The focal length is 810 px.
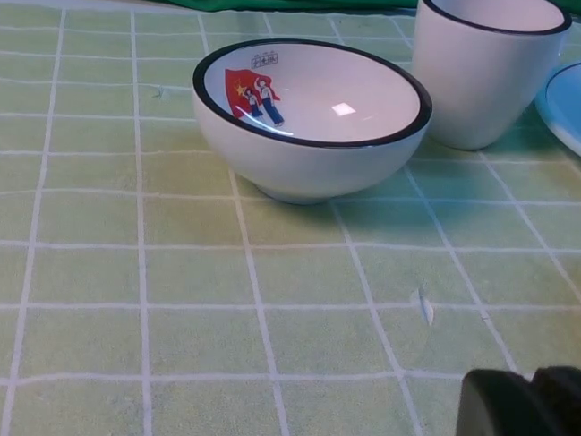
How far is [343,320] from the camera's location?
0.327 metres

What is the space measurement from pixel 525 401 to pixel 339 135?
0.319m

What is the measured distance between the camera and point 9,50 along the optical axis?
49.3 cm

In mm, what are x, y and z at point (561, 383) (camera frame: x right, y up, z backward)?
(36, -22, -113)

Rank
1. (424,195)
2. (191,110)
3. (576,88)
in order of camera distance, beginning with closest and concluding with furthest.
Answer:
(424,195) < (191,110) < (576,88)

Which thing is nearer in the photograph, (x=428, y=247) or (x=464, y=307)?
(x=464, y=307)

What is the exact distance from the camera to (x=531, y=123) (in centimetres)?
49.5

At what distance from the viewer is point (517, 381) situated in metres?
0.112

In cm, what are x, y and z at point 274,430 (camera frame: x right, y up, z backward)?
(-0.6, -7.2, -27.6)

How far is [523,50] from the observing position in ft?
1.333

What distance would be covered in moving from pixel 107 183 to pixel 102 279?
0.073 meters

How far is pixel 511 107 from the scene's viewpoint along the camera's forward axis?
1.432 feet

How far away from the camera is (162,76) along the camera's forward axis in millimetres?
487

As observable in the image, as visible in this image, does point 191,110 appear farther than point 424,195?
Yes

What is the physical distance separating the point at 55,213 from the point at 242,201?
88mm

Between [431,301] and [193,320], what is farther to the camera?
[431,301]

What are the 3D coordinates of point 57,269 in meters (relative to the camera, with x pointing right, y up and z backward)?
(-0.096, -0.021, -0.328)

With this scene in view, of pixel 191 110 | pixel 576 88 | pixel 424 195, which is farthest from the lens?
pixel 576 88

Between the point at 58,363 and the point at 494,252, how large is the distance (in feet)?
0.668

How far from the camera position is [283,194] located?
0.378 meters

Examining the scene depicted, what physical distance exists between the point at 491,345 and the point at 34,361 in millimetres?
176

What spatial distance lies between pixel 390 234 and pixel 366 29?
249mm

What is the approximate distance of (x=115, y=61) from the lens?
499mm
